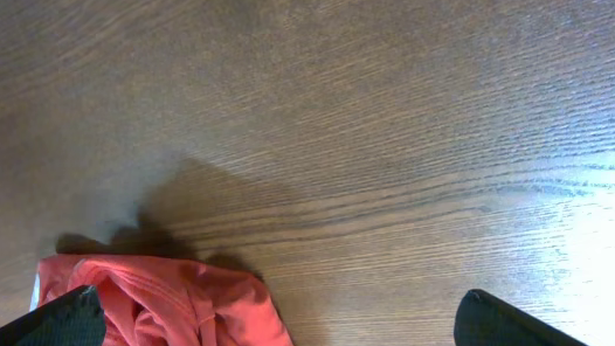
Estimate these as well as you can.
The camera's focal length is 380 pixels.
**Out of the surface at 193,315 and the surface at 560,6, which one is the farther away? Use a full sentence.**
Depth comparison of the surface at 193,315 and the surface at 560,6: the farther is the surface at 193,315.

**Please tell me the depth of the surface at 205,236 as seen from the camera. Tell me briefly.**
The surface at 205,236 is at a depth of 29.4 cm.

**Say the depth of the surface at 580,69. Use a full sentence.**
The range from the camera to the surface at 580,69 is 19.0 cm.

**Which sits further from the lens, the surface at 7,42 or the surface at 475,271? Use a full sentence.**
Of the surface at 475,271 and the surface at 7,42, the one farther from the camera is the surface at 7,42.

